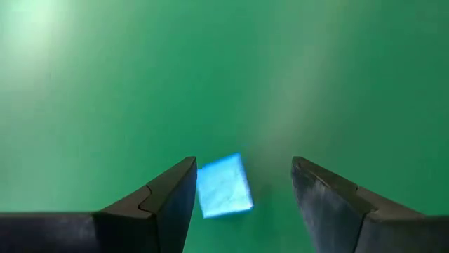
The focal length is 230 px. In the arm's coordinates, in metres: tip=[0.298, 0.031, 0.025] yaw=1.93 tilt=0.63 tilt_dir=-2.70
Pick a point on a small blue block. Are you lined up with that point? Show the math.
Small blue block: pixel (224, 185)
Where the gripper would land if lowered straight down: (245, 172)
Gap right in the image: about -0.012 m
Gap up in the image: about -0.007 m
Image right, in the arm's axes = (cos(yaw), sin(yaw)) = (cos(1.93), sin(1.93)) = (-0.352, 0.936)
Image up, in the arm's axes = (-sin(yaw), cos(yaw)) = (-0.936, -0.352)
Move = gap right * image right + gap up * image up = -0.012 * (-0.352, 0.936) + (-0.007) * (-0.936, -0.352) = (0.011, -0.009) m
Goal = tip + move = (0.298, 0.031) + (0.011, -0.009) = (0.309, 0.022) m
Length of the move = sqrt(0.011^2 + (-0.009)^2) = 0.014 m
Lined up (within 0.02 m)? 0.014 < 0.02, so yes
